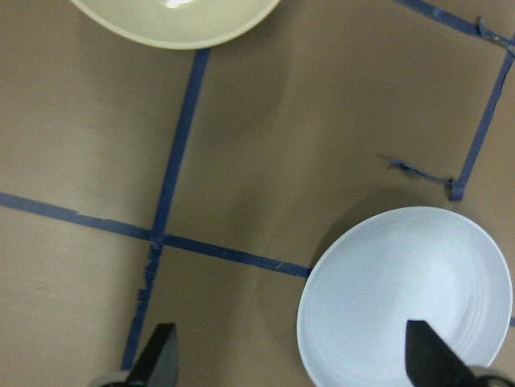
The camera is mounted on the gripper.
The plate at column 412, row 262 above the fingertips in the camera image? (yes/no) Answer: yes
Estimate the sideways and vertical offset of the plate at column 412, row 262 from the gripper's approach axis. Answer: right 12.5 cm / down 2.4 cm
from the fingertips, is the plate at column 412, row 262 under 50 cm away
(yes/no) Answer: yes
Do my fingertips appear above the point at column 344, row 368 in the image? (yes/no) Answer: yes
